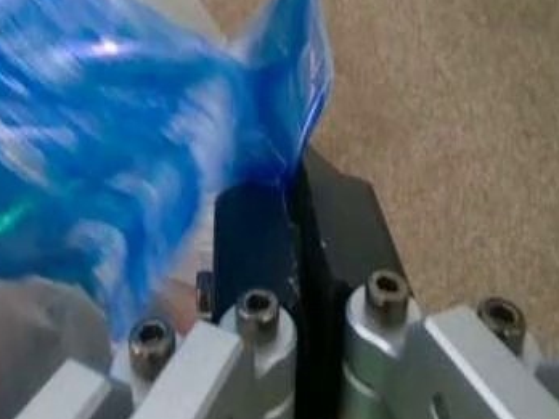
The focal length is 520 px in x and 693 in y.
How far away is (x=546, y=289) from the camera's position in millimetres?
369

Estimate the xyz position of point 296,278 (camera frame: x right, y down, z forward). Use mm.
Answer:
(3, 9, 99)

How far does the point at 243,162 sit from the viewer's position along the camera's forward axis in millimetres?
122

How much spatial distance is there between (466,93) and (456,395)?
0.374 meters

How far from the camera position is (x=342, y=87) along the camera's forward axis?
0.446 meters

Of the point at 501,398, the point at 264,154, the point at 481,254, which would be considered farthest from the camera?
the point at 481,254

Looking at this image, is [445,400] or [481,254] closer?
[445,400]

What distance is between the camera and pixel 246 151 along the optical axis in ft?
0.398

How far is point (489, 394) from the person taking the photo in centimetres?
7.2

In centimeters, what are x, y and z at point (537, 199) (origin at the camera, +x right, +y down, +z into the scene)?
(18.0, -0.6, 38.6)

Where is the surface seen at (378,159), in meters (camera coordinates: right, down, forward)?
(0.076, -0.030, 0.419)

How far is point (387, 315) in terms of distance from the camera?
0.092m

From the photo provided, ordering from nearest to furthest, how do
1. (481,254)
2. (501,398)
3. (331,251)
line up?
(501,398) → (331,251) → (481,254)

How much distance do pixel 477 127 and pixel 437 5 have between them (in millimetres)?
93

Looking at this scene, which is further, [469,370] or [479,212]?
[479,212]

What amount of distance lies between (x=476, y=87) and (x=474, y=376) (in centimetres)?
38.0

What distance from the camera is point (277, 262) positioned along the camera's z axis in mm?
102

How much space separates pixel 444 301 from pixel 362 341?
30.6cm

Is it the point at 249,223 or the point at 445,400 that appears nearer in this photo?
the point at 445,400

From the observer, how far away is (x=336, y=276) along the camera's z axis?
97 millimetres

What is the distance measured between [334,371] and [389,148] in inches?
13.08

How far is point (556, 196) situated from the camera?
0.385 m

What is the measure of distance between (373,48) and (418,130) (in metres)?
0.070
